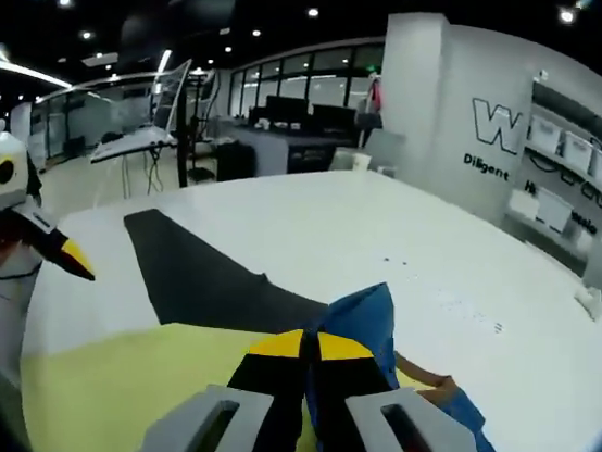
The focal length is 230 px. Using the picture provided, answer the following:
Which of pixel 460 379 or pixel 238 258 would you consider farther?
pixel 238 258

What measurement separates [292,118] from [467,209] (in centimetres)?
231.5

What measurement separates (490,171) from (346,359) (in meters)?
2.574

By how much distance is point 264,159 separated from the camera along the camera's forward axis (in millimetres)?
2394

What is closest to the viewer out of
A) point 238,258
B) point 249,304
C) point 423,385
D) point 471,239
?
point 423,385

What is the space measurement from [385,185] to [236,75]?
6.506 metres

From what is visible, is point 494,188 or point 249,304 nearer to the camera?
point 249,304

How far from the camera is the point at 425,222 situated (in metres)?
0.547

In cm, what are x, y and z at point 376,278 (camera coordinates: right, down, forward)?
(11.2, 7.9, 32.4)

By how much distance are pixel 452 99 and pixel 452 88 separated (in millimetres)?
131

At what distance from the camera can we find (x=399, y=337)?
22.6cm

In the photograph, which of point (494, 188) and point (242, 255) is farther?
point (494, 188)

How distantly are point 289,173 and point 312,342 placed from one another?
2213 millimetres

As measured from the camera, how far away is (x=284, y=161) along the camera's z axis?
2.179 metres

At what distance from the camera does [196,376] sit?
0.519 feet

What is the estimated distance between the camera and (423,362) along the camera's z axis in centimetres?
19.2

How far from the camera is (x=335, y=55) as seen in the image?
329.1cm

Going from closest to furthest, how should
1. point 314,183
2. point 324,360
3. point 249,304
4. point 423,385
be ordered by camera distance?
1. point 324,360
2. point 423,385
3. point 249,304
4. point 314,183

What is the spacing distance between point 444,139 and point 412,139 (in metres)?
0.391

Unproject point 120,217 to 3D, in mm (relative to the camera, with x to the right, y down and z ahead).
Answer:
(-391, -18, 384)

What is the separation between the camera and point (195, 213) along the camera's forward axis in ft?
1.443

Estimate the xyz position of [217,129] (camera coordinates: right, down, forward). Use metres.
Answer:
(-1.844, -2.125, 4.546)

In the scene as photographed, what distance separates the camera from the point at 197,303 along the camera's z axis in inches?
9.35
